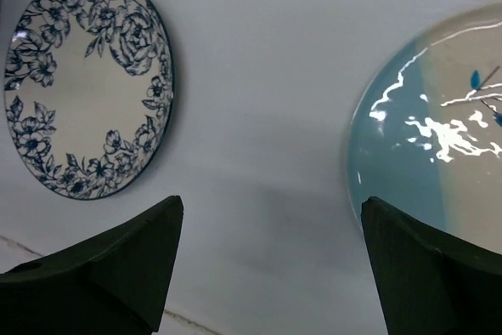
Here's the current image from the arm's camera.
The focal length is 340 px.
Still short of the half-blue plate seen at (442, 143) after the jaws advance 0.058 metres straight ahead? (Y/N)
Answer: Y
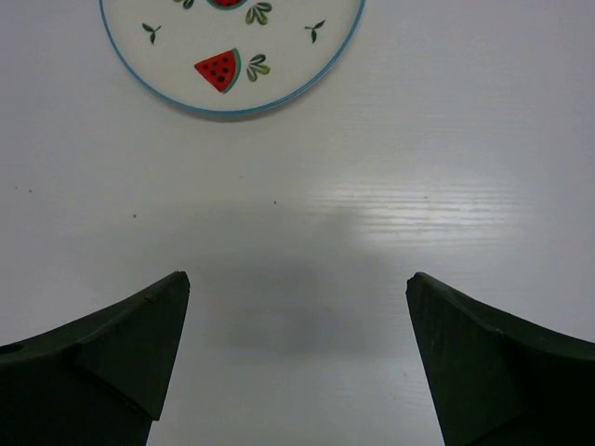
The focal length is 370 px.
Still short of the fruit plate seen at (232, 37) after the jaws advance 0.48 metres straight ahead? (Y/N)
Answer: N
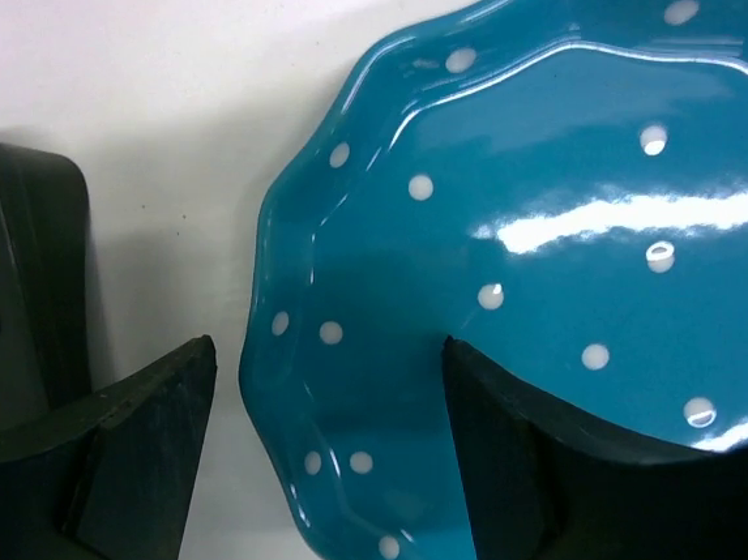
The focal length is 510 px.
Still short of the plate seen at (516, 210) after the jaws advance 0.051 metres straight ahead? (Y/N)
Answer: N
